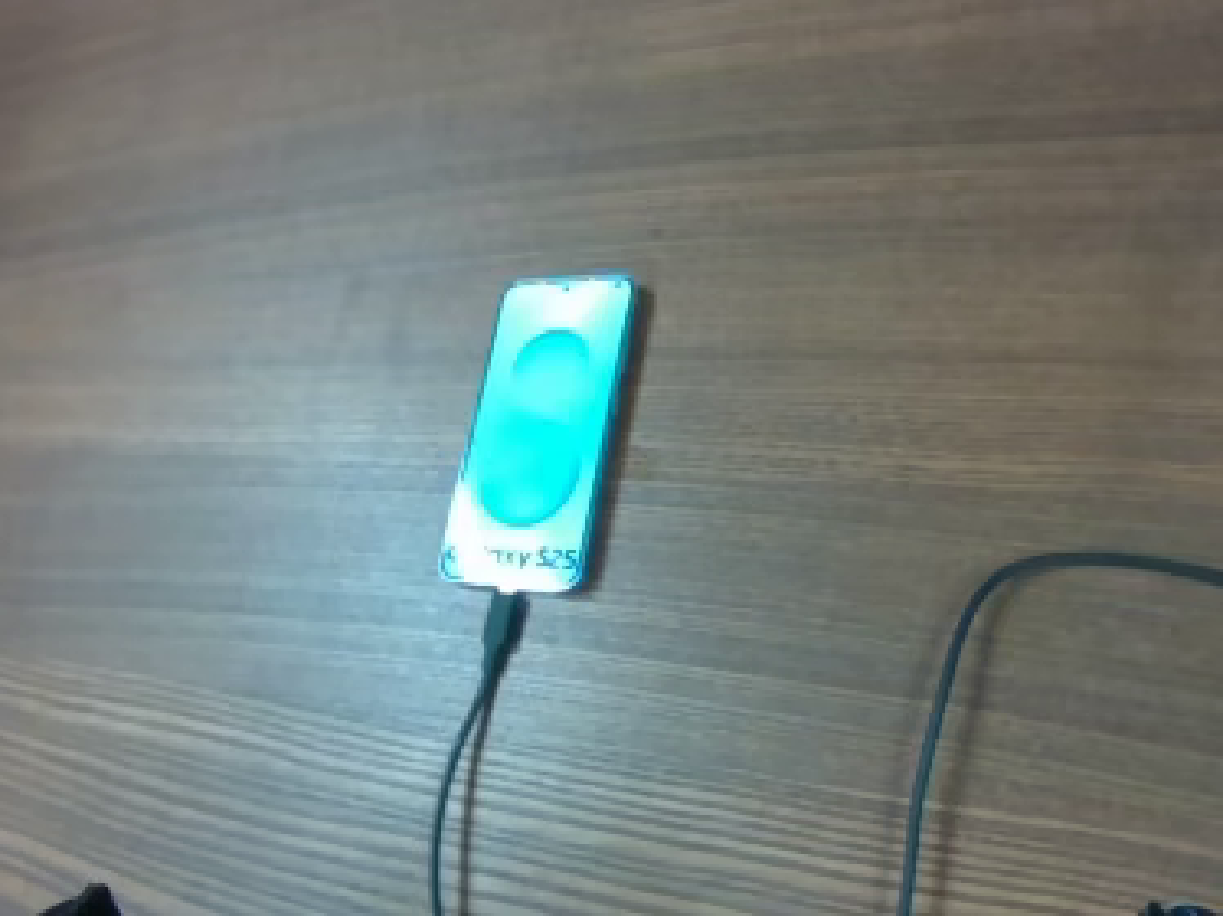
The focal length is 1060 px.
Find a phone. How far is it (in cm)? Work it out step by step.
Position in the image: (528, 498)
Edges: (509, 589), (570, 281)
Apparent span = √((570 - 509)² + (589 - 281)²) = 314 px
True span ≈ 14.5 cm
Depth = focal length × true span / apparent span = 1060 × 14.5 / 314 = 48.9 cm
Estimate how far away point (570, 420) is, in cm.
46.1
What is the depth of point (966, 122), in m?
0.445
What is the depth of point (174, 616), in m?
0.522
